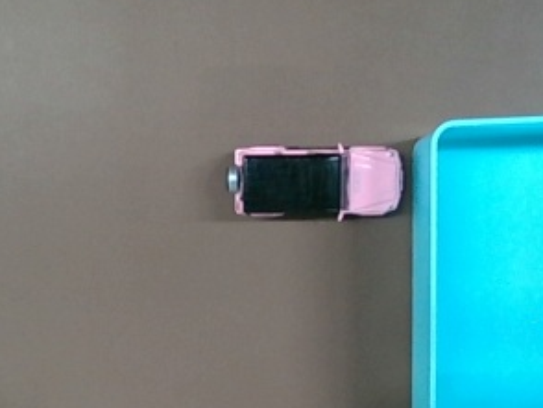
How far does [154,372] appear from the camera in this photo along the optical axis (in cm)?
53.9

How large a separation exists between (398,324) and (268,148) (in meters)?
0.17

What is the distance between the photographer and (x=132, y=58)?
51.6 centimetres

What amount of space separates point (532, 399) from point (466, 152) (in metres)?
0.20

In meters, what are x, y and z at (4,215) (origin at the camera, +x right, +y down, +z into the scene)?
(-0.200, 0.008, 0.526)

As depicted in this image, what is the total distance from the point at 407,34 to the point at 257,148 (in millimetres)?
131

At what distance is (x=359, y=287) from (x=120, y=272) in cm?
18.0

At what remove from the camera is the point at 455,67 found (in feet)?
1.72

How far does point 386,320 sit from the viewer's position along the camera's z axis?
1.781 feet

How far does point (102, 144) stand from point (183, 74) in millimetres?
78

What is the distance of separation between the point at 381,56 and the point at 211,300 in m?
0.21

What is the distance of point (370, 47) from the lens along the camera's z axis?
52.1 centimetres

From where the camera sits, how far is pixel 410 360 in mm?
546

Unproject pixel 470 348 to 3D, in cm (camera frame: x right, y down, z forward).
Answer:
(15.1, 11.0, 54.4)

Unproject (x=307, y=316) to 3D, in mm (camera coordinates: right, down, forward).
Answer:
(27, 86, 539)

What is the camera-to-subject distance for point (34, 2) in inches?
20.16

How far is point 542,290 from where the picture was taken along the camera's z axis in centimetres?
54.3

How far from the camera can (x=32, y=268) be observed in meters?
0.53
